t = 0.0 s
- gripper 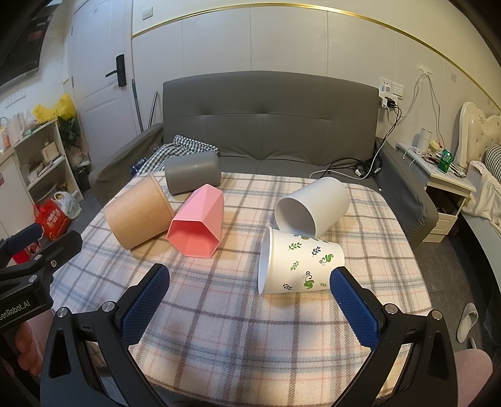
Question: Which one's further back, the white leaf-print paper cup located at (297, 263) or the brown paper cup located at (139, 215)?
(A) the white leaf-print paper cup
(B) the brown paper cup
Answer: B

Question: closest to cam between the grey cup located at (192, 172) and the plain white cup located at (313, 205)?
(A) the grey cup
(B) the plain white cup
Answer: B

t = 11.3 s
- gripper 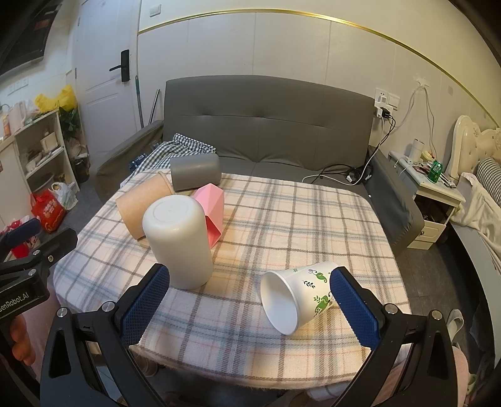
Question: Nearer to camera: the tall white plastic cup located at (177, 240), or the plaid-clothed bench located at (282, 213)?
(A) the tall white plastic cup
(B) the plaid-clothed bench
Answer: A

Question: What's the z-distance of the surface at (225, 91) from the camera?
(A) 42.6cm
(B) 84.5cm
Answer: B

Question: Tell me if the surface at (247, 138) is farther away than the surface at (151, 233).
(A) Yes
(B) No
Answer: A

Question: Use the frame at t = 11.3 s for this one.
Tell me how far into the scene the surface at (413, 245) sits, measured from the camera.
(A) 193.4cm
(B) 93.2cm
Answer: B

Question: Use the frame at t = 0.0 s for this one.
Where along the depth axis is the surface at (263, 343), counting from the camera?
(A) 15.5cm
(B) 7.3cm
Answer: A

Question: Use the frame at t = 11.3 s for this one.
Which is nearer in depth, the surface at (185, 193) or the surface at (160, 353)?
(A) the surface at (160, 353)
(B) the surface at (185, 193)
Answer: A

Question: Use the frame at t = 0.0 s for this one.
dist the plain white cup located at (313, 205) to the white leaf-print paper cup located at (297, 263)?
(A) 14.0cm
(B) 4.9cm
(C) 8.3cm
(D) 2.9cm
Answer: C

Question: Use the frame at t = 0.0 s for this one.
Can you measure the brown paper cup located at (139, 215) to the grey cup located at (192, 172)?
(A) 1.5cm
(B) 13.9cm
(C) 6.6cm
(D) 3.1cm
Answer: B

